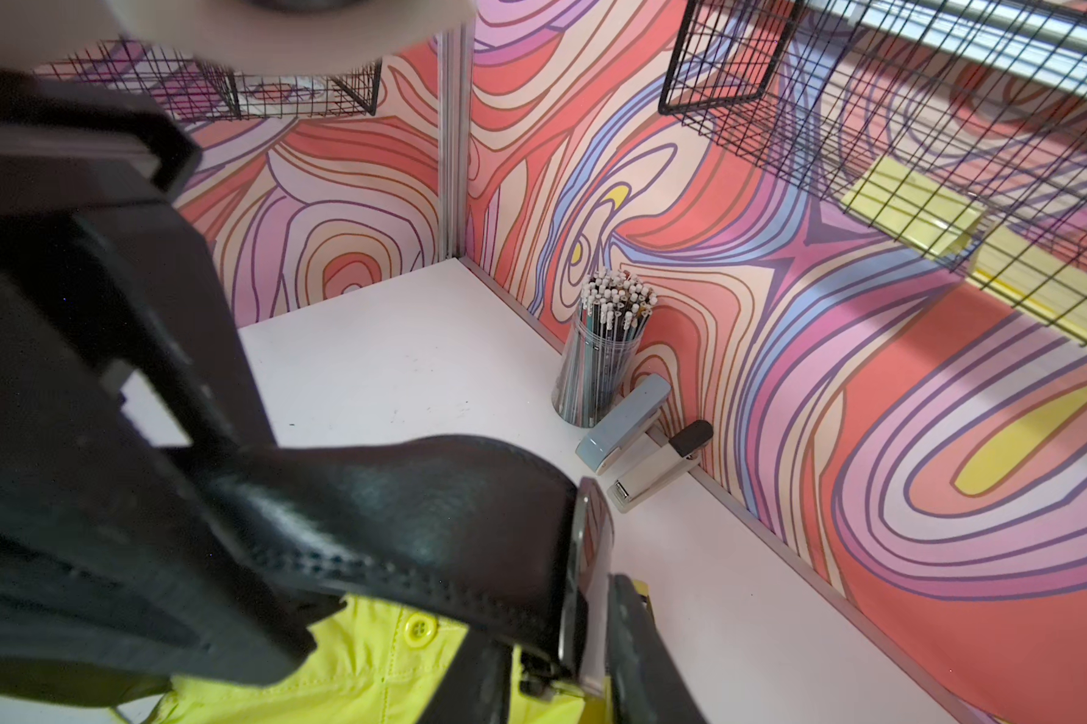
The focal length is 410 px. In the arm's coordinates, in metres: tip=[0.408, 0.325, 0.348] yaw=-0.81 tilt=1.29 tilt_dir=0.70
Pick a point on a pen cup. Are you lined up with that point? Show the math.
Pen cup: pixel (602, 360)
Where the gripper would land if lowered vertically: below the picture
Error right in the picture: about 0.088 m
Error up in the picture: about 0.321 m
Picture right, in the arm's axes = (cos(yaw), sin(yaw)) = (cos(-0.81), sin(-0.81)) = (0.689, -0.724)
Picture up, in the arm's axes = (-sin(yaw), cos(yaw)) = (0.724, 0.689)
Move = error right * picture right + error up * picture up = 0.088 * (0.689, -0.724) + 0.321 * (0.724, 0.689) = (0.293, 0.157) m
Goal = tip + move = (0.408, 0.325) + (0.293, 0.157) = (0.701, 0.482) m
Length of the move = sqrt(0.293^2 + 0.157^2) = 0.332 m
Lined up (within 0.02 m)? 0.332 >= 0.02, so no
